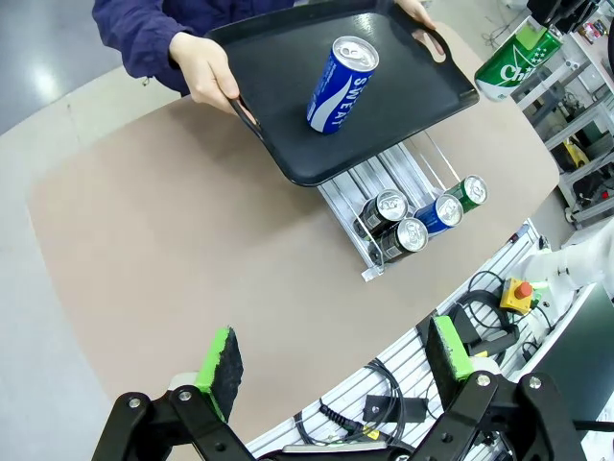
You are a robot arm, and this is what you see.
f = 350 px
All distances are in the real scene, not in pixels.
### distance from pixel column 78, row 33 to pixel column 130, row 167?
1845 mm.

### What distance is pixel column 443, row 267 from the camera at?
638 mm.

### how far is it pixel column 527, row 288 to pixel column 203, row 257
729 mm.

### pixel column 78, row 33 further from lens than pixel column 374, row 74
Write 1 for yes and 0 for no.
1

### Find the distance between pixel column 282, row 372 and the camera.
529 mm.

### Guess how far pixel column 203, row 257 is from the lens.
549 mm.

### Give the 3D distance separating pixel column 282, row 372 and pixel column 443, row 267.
360 mm.

